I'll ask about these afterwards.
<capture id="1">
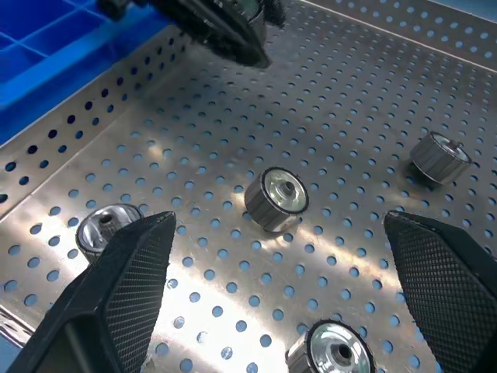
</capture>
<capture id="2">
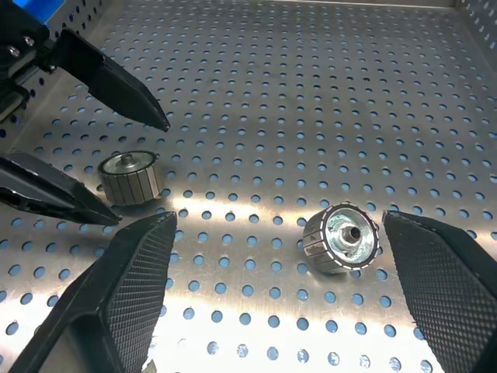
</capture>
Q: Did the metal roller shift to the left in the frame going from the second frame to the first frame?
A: no
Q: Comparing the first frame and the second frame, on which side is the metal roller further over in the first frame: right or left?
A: right
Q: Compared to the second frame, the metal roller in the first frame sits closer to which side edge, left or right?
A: right
